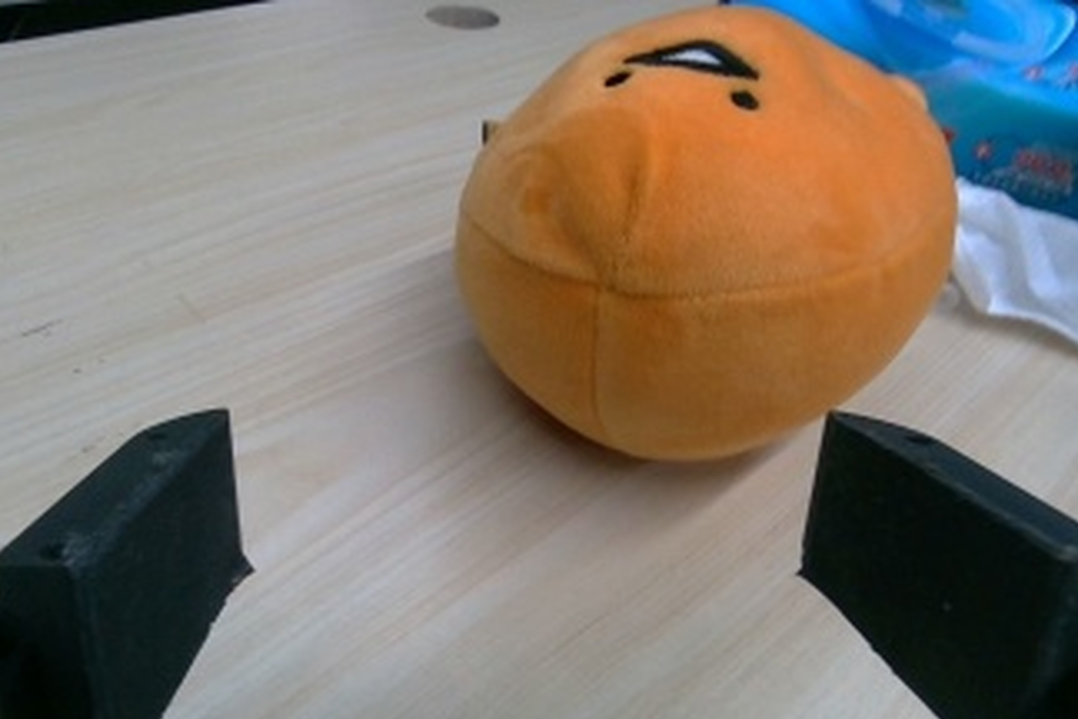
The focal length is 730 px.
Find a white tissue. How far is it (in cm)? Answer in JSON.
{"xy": [1043, 274], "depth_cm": 26.4}
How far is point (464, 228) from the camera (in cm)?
18.0
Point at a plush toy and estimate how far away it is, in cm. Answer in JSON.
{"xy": [707, 234], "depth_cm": 14.2}
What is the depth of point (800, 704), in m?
0.163
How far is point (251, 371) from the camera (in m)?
0.226
